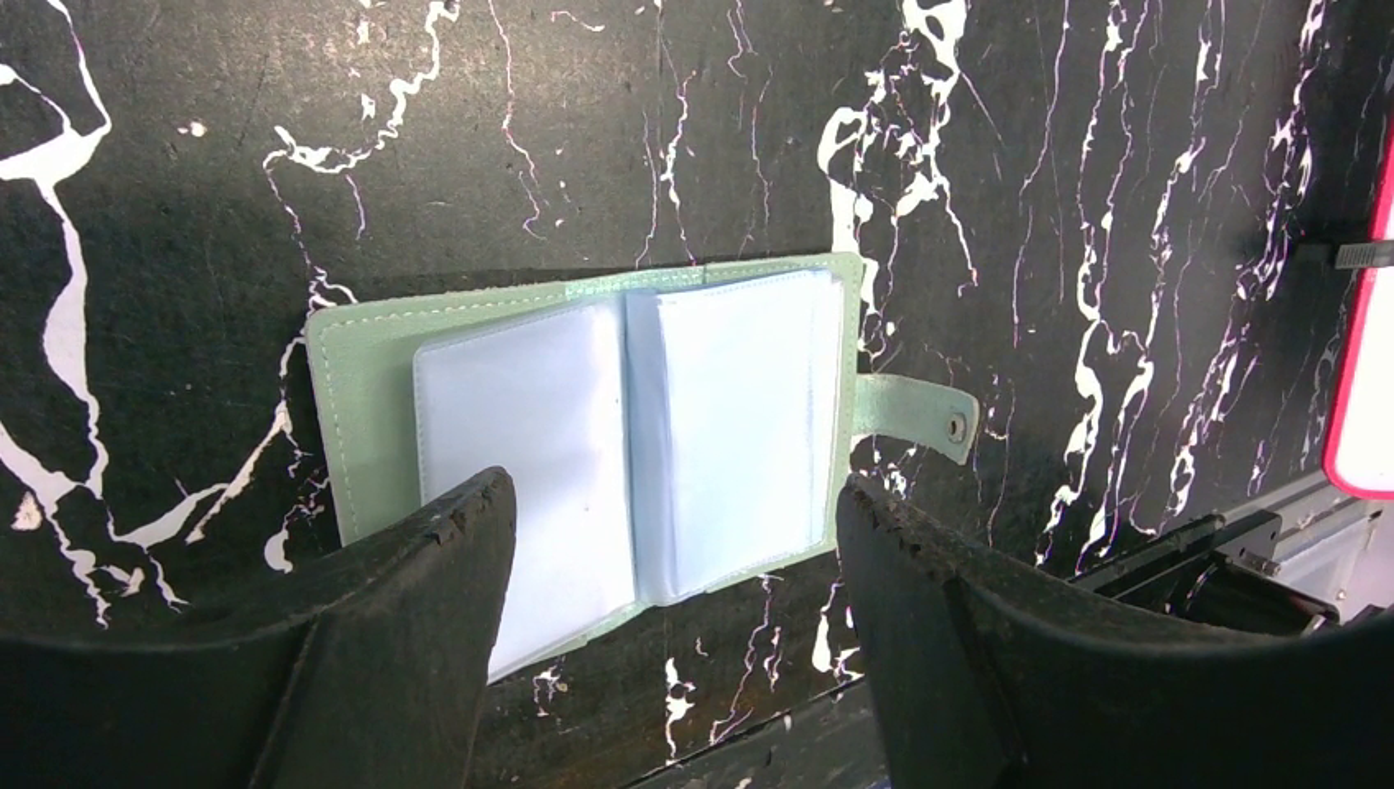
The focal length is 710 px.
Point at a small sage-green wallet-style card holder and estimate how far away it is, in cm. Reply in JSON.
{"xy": [660, 393], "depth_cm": 19.3}
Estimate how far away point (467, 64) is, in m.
0.157
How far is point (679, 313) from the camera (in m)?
0.189
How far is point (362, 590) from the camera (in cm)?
8.3
